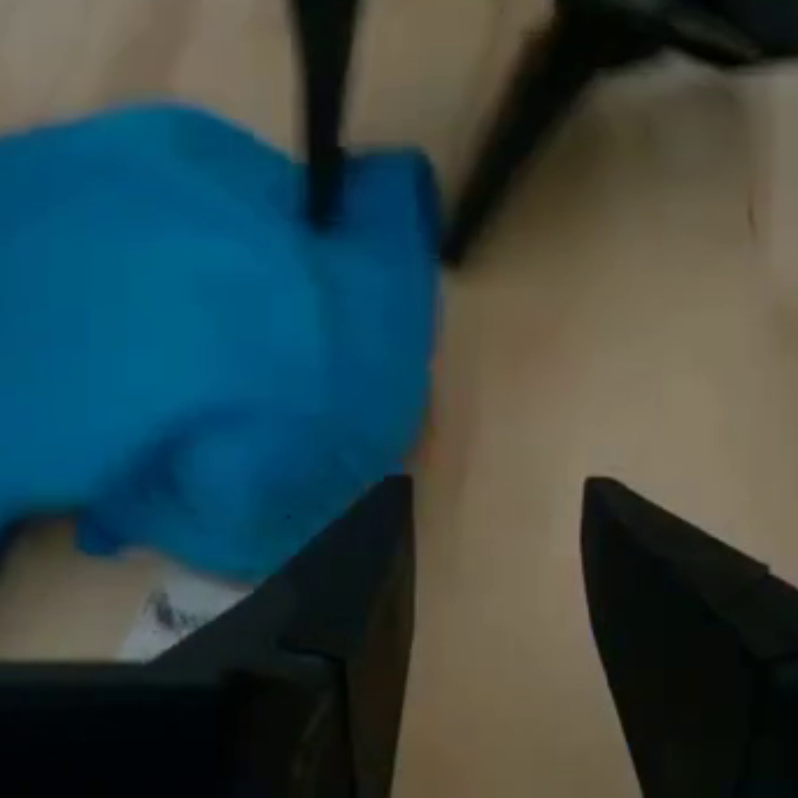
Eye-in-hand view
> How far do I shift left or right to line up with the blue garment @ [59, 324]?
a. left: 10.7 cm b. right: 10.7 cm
a
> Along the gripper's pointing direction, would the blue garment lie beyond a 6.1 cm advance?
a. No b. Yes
b
